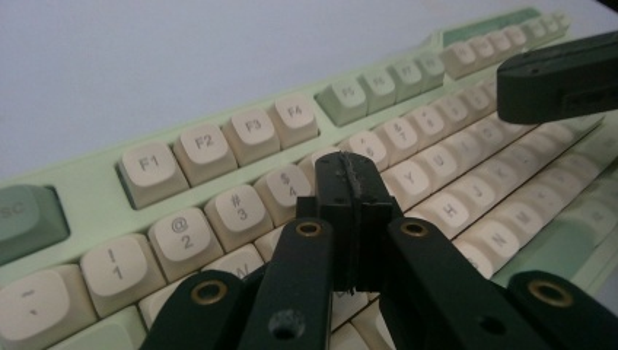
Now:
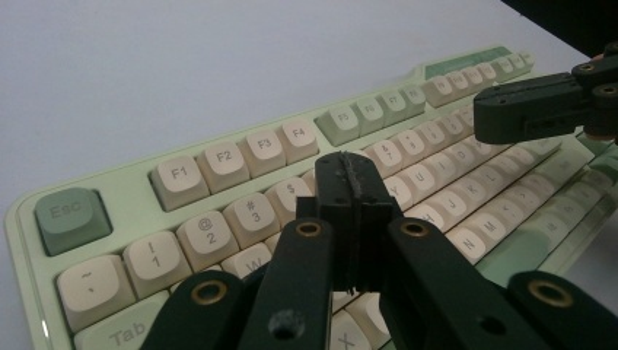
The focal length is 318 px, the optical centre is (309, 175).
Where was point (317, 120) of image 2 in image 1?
[317, 96]
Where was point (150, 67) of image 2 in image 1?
[132, 43]
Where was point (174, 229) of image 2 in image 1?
[144, 231]
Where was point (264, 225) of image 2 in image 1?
[252, 223]
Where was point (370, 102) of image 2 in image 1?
[380, 74]
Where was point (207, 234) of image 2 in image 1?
[182, 236]
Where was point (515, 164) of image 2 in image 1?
[550, 142]
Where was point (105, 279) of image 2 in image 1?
[52, 297]
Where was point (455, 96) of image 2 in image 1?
[479, 66]
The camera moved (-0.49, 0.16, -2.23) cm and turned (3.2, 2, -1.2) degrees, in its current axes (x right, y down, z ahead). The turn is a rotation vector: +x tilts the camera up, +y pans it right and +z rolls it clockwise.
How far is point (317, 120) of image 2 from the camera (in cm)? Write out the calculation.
Match in image 1: (317, 96)
Lens distortion: small
Corrected for the turn = (317, 96) rotated by (-3.2, -2, 1.2) degrees = (307, 115)
Parallax in x = 307 − 317 = -10 px
Pixels from centre = 307 − 309 = -2 px
Depth = (focal length × move right − pixels from centre × move ahead) / parallax = (318 × (-0.49) − (-2) × (-2.23)) / (-10) = (-155.82 − 4.46) / (-10) = -160.28 / (-10) = 16.0 cm
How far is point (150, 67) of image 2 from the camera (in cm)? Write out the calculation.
Match in image 1: (132, 43)
Lens distortion: small
Corrected for the turn = (132, 43) rotated by (-3.2, -2, 1.2) degrees = (124, 57)
Parallax in x = 124 − 150 = -26 px
Pixels from centre = 124 − 309 = -185 px
Depth = (focal length × move right − pixels from centre × move ahead) / parallax = (318 × (-0.49) − (-185) × (-2.23)) / (-26) = (-155.82 − 412.55) / (-26) = -568.37 / (-26) = 21.9 cm
